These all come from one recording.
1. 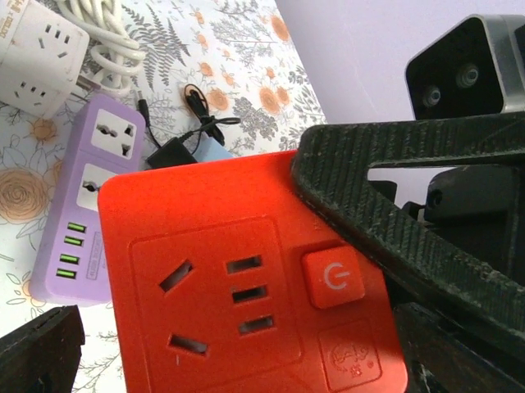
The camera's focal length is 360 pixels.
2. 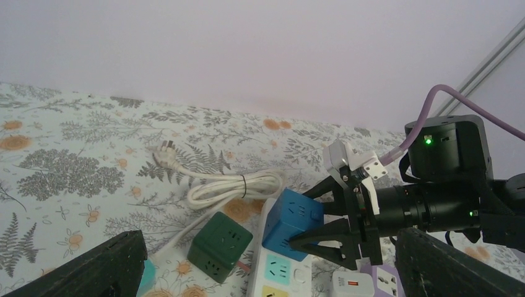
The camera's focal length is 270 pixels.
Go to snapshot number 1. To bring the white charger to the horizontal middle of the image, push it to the right.
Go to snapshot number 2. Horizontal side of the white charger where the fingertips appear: left
